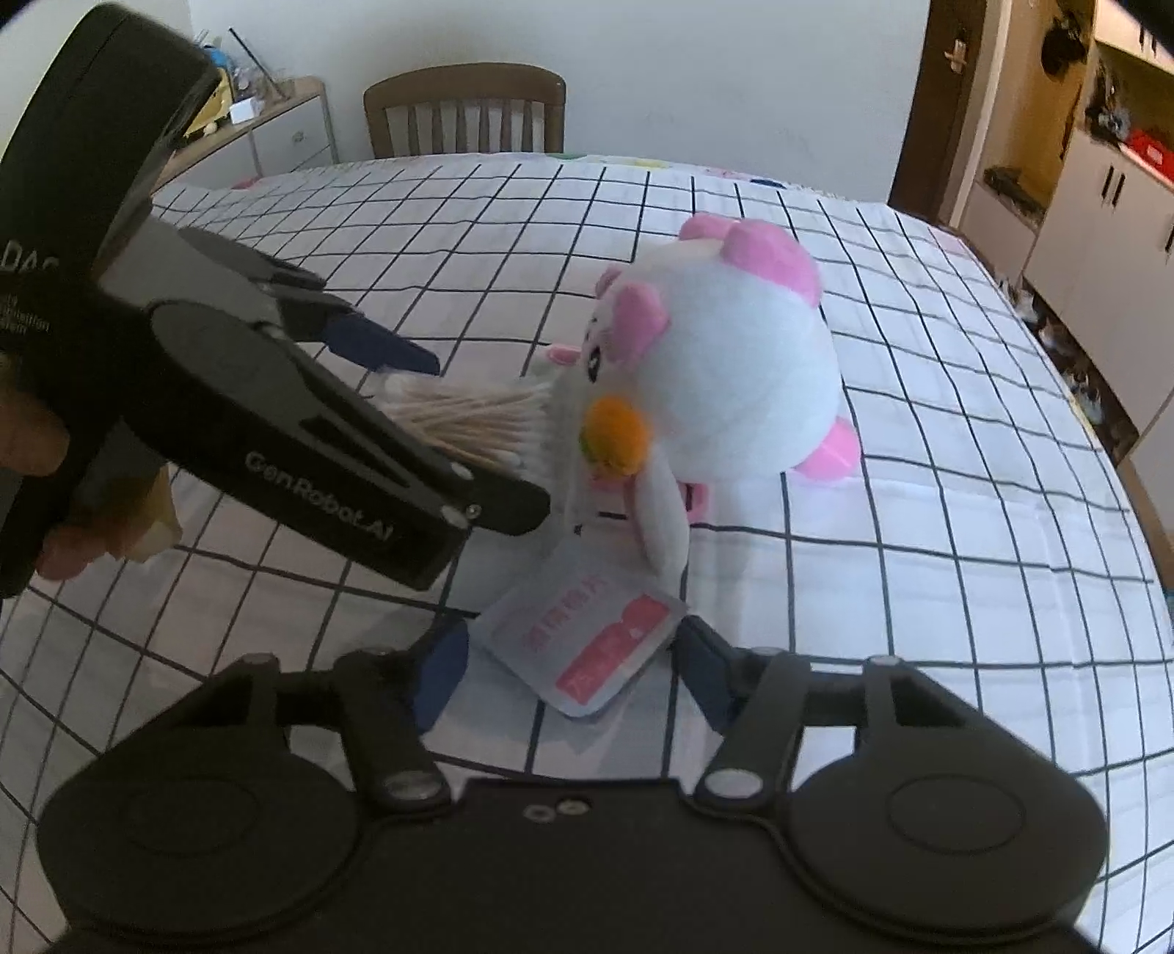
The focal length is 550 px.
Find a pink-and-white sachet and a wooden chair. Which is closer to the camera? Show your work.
Pink-and-white sachet: at (595, 646), depth: about 15.4 cm
Wooden chair: at (461, 95), depth: about 83.2 cm
Compare the depths: 15.4 < 83.2
Closer: pink-and-white sachet
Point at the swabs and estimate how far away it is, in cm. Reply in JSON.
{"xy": [470, 419], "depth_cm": 19.4}
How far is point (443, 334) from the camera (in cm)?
26.4
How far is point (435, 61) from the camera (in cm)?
84.0
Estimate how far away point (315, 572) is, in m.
0.179
